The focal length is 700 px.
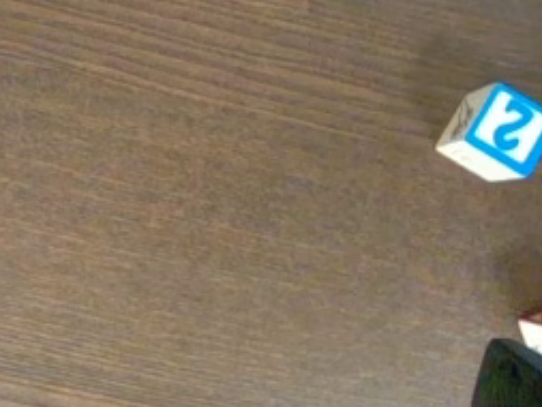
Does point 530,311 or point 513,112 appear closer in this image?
point 513,112

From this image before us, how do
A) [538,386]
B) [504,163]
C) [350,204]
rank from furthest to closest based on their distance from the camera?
1. [350,204]
2. [504,163]
3. [538,386]

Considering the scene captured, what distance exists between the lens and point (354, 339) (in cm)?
32.3

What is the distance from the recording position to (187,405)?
12.25 inches

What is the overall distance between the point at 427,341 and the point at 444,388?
0.82 inches

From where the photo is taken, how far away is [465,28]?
0.336 m

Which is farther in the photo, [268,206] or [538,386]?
[268,206]

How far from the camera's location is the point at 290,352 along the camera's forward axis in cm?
31.9

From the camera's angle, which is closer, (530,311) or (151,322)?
(151,322)

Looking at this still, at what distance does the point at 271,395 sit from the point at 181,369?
0.040 m

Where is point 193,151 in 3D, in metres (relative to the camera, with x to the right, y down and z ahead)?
(-0.036, -0.024, 0.315)

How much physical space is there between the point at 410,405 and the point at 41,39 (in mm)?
231

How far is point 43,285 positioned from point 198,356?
0.075 metres

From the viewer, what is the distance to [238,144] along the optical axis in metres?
0.318

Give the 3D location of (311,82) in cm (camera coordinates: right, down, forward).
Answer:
(1.7, -5.6, 32.5)

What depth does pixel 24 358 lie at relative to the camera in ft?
0.986

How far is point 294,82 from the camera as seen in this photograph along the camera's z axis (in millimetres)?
323

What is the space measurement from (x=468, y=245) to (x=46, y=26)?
0.215m

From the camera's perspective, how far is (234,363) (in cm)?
31.5

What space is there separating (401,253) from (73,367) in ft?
0.503

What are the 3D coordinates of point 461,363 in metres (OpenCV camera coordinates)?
(0.080, 0.068, 0.330)

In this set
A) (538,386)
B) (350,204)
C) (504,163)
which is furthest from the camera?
(350,204)

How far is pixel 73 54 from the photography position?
0.308 metres
